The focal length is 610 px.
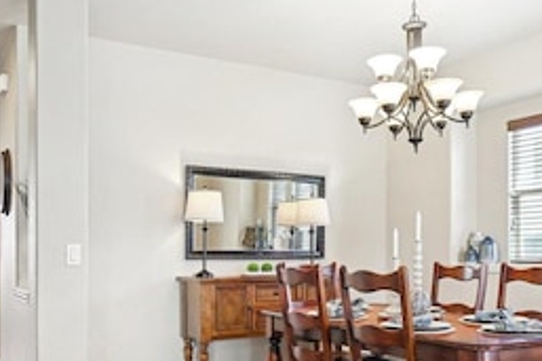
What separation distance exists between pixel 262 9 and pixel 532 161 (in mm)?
2379

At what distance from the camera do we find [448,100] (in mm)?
3360

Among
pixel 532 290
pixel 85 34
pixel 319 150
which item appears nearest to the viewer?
pixel 85 34

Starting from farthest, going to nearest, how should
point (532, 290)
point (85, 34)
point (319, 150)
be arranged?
1. point (319, 150)
2. point (532, 290)
3. point (85, 34)

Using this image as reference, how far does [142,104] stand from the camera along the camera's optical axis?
468 centimetres

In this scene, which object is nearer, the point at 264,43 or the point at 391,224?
the point at 264,43

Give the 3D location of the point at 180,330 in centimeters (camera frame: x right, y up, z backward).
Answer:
(-71, -117, -458)

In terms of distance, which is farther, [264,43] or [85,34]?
[264,43]

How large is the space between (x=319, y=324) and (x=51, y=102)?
188 cm

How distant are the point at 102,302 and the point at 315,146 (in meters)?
2.28

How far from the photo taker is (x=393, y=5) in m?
3.96

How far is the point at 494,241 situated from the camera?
4.85 meters

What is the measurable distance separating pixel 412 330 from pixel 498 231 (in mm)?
2772

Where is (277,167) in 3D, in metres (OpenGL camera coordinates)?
(0.05, 0.08, -5.20)

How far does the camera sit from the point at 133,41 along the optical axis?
460 centimetres

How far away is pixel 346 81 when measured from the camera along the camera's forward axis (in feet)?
18.4

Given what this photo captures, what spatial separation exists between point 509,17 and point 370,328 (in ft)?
8.41

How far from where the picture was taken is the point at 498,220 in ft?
16.1

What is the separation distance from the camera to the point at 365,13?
410 cm

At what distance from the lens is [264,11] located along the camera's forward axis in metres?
4.06

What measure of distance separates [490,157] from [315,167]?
1441 mm

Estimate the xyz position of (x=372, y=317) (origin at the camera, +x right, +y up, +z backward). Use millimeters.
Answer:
(497, -686, -2949)
